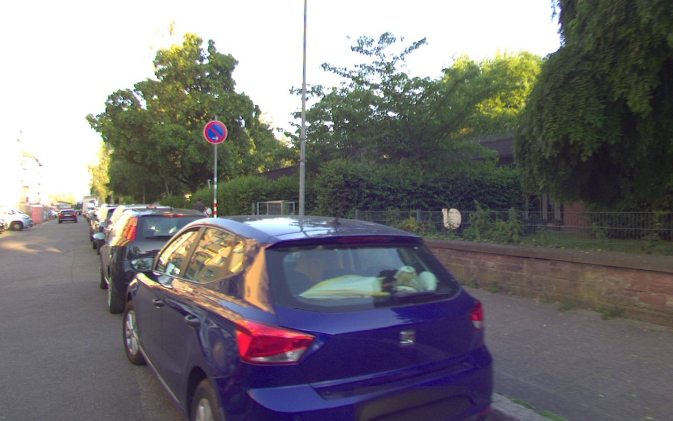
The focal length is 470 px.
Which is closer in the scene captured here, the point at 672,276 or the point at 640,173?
the point at 672,276

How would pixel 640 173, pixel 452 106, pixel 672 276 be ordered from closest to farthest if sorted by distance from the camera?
pixel 672 276 < pixel 640 173 < pixel 452 106

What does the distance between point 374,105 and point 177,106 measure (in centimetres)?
2574

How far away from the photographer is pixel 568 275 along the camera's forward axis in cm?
578

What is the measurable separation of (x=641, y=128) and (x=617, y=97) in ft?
4.06

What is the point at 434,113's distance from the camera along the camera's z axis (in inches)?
623

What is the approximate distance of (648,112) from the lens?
606 centimetres

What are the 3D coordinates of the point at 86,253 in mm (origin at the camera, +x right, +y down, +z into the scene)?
(-8489, 1430, 16814)

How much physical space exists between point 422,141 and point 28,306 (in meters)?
10.5

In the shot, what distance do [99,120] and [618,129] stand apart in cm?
3459

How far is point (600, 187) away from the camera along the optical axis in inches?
369

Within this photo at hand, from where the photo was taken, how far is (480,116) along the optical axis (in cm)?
1640

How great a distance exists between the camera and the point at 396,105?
14564mm

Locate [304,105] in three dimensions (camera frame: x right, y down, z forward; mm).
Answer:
(-825, -2744, 12731)

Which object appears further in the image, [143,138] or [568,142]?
[143,138]

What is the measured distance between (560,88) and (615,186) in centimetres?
500

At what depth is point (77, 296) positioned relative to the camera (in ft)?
27.1

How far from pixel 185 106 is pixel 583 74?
30284 mm

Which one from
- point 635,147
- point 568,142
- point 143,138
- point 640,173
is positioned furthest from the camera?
point 143,138

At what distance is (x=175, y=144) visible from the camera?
97.9 feet

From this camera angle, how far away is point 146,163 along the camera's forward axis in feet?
111

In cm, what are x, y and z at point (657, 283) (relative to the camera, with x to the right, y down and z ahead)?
(339, 75, 477)

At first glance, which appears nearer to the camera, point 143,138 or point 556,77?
point 556,77
